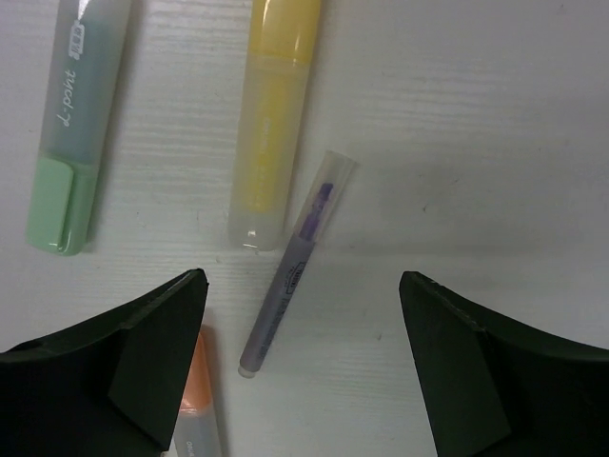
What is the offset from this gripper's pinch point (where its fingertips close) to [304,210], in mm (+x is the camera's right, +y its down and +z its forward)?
(1, -28, 17)

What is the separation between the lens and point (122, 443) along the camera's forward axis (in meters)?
0.084

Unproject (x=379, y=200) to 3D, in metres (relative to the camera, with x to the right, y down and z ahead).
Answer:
(0.034, -0.012, 0.165)

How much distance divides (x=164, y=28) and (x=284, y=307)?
0.424ft

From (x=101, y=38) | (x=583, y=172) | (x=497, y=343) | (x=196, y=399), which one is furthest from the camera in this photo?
(x=196, y=399)

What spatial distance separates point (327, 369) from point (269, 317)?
4.5cm

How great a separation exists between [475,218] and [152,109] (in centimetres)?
14.7

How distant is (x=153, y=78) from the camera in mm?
151

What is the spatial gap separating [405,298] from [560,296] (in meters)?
0.093

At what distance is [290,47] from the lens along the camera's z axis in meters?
0.132

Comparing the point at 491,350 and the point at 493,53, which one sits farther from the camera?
the point at 493,53

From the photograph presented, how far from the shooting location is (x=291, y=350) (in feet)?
0.628

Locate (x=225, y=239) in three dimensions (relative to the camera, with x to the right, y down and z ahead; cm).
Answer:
(-3.5, 0.6, 17.2)

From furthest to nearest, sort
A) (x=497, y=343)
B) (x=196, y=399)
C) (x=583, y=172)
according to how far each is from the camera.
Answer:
(x=196, y=399)
(x=583, y=172)
(x=497, y=343)

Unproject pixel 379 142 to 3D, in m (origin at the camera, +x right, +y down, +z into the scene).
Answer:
(0.033, -0.035, 0.157)

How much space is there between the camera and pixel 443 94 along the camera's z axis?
0.150m

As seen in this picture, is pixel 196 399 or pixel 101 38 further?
pixel 196 399

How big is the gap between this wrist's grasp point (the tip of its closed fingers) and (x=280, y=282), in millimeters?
27

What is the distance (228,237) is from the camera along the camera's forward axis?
0.562ft

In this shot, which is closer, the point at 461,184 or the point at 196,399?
the point at 461,184

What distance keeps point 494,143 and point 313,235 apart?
0.086 meters

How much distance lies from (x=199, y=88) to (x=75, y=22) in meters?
0.047

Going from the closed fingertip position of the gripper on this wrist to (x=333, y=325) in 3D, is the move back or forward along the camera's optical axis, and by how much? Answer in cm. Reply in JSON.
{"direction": "forward", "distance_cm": 3.7}

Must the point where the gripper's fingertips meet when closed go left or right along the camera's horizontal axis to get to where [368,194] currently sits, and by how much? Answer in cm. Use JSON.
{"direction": "right", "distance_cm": 2.9}

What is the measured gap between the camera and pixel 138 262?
0.178 m

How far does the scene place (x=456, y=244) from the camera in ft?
0.559

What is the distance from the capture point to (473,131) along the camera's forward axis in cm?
15.4
